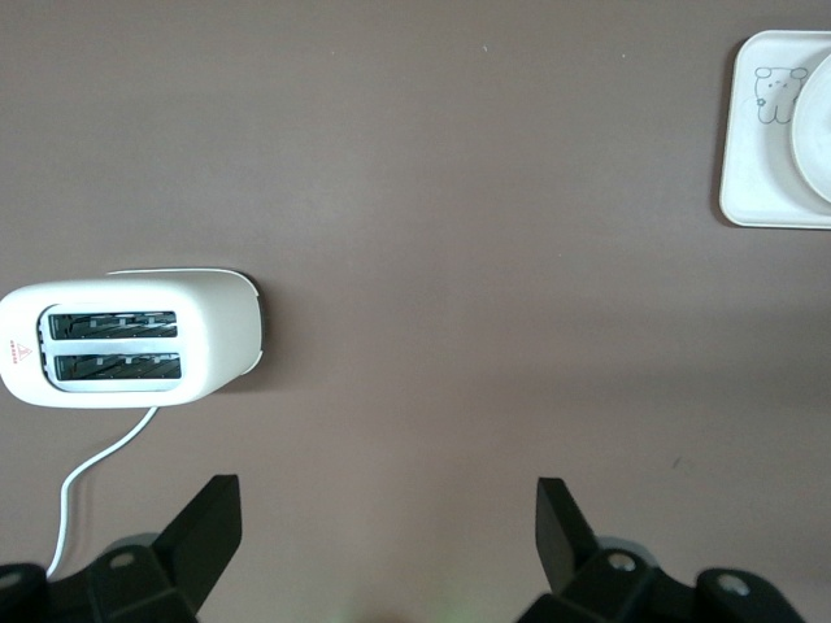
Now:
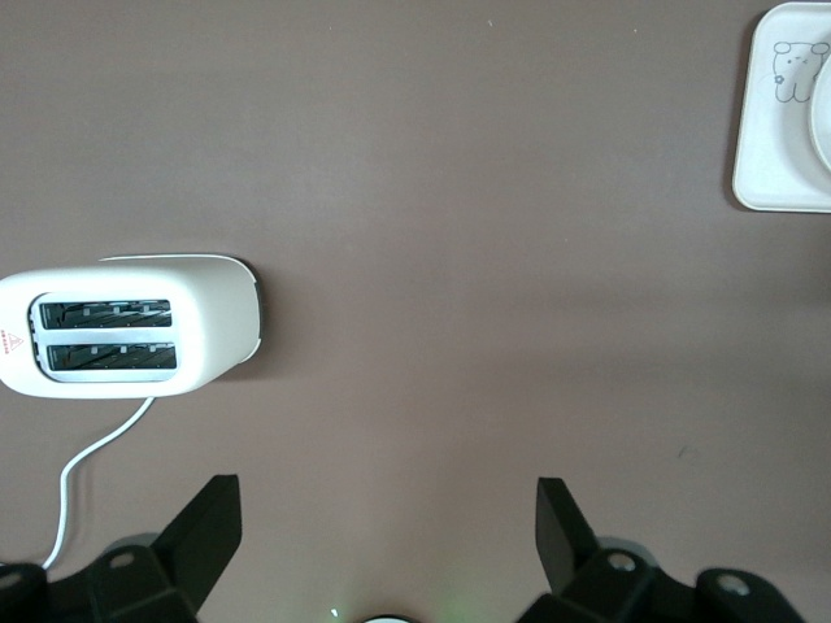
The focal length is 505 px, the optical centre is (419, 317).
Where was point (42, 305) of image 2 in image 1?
[51, 316]
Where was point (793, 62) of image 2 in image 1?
[774, 86]
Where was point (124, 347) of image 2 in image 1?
[128, 358]
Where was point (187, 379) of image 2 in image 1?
[191, 389]
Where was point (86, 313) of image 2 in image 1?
[92, 325]
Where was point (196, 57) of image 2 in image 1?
[203, 80]
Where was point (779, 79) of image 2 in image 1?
[761, 102]
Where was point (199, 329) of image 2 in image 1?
[203, 340]
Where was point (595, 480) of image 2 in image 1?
[590, 491]
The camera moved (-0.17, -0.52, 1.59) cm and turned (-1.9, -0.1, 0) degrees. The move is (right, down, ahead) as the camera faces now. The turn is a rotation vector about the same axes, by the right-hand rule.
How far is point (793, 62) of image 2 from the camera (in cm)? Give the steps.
Same point in image 1: (774, 86)
Lens distortion: small
Corrected for the turn = (774, 86) rotated by (1.9, 0.1, 0) degrees = (781, 65)
Shift in x = 781 - 793 = -12 px
Pixels from centre = 781 - 419 = 362 px
Depth = (focal length * move right - pixels from centre * move ahead) / shift = (505 * (-0.17) - 362 * 1.59) / (-12) = (-85.85 - 575.58) / (-12) = -661.43 / (-12) = 55.1 cm
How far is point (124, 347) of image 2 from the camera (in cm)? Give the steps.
Same point in image 1: (128, 358)
Lens distortion: small
Corrected for the turn = (128, 358) rotated by (1.9, 0.1, 0) degrees = (130, 341)
Shift in x = 130 - 124 = 6 px, too small to triangulate
Depth by eye ≈ 53.6 cm
